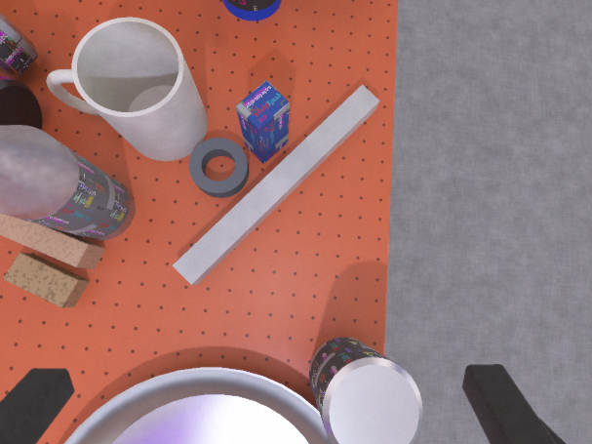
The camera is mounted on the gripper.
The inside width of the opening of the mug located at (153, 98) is 75 mm.
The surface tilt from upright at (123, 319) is 90°.
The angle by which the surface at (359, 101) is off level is 0°.
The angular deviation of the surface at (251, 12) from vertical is 1°.
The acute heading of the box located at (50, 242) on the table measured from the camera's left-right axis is 23°.
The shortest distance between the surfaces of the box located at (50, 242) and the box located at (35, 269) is 8 mm.
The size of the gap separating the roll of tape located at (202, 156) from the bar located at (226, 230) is 13 mm.
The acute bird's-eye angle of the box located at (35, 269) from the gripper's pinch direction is 26°.
